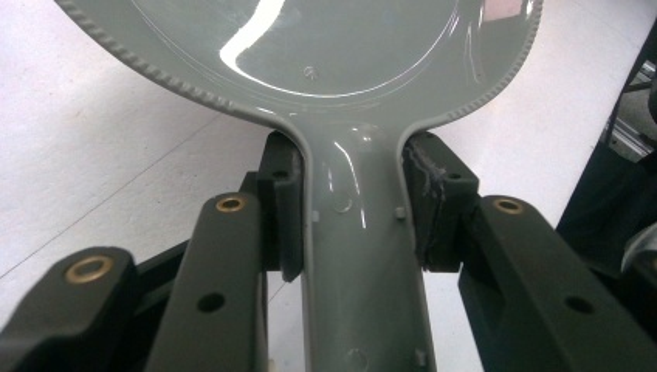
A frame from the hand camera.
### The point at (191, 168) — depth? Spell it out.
One hundred seventy-four millimetres

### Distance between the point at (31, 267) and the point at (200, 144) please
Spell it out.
Eighty-nine millimetres

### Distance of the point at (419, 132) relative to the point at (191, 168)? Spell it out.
One hundred twenty millimetres

